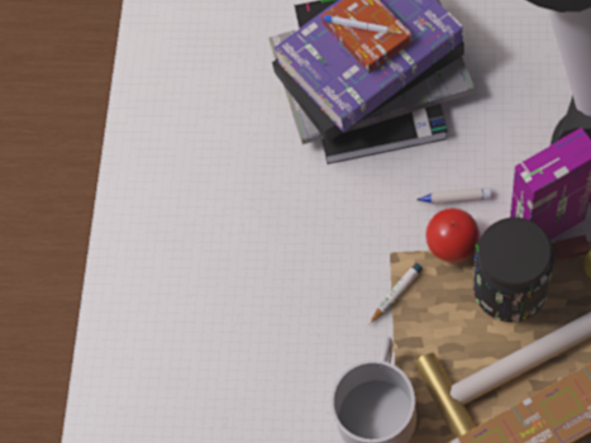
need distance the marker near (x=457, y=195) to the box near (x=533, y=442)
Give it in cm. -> 39 cm
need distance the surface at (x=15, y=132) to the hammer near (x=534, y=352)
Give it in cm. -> 158 cm
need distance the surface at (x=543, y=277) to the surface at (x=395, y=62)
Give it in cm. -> 32 cm
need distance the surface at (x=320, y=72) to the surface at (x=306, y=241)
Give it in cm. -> 20 cm
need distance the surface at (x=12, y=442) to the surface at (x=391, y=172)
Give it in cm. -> 121 cm
